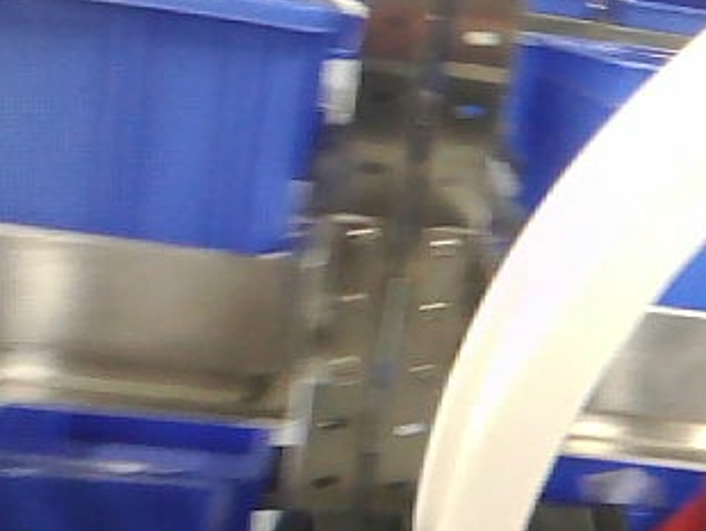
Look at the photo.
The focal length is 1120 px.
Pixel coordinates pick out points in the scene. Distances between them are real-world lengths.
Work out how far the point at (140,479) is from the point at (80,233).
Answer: 456 millimeters
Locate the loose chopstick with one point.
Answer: not in the image
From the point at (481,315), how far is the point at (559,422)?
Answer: 26 millimeters
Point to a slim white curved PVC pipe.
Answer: (638,203)
